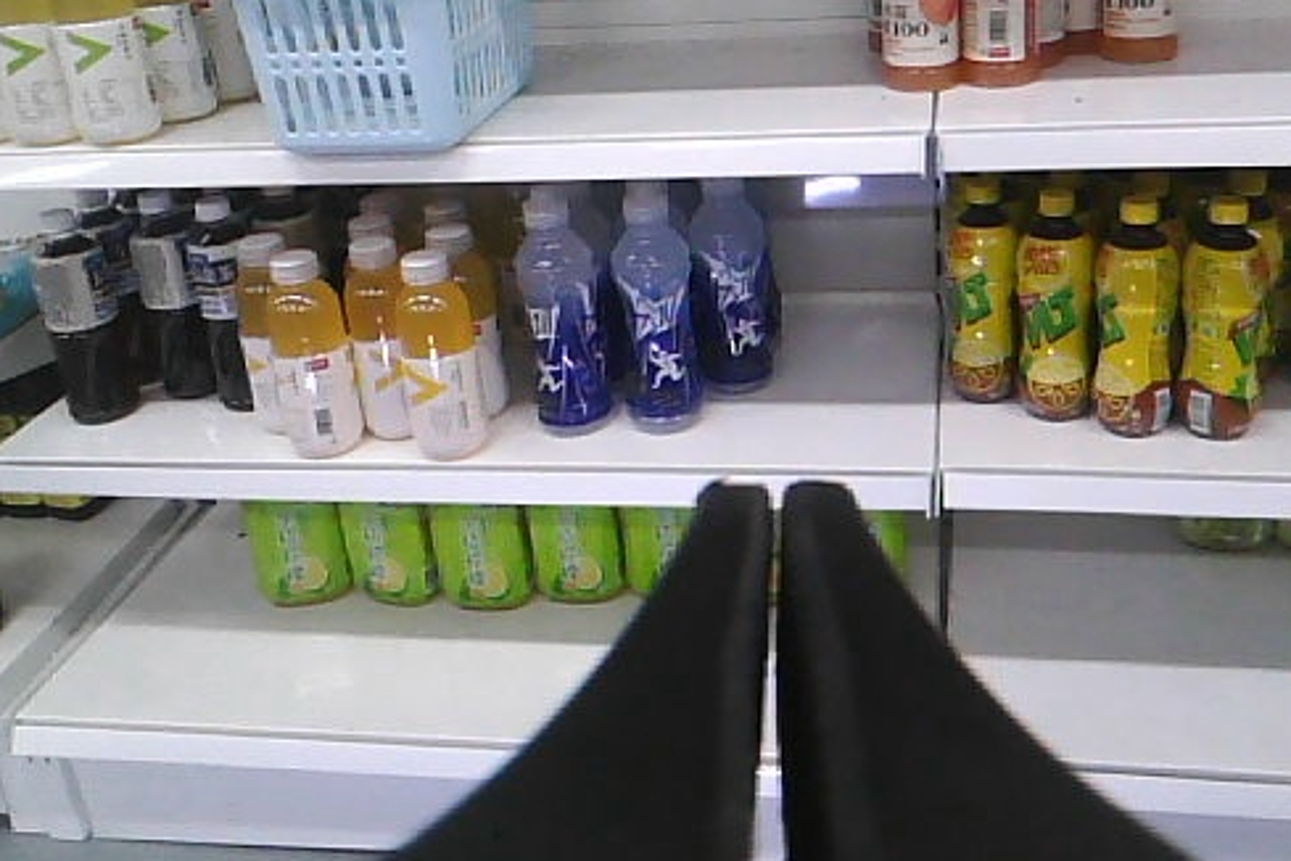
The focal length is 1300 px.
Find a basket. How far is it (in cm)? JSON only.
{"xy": [386, 22], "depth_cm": 96.3}
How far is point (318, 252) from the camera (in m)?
1.22
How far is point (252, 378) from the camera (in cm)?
121.0
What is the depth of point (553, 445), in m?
1.17
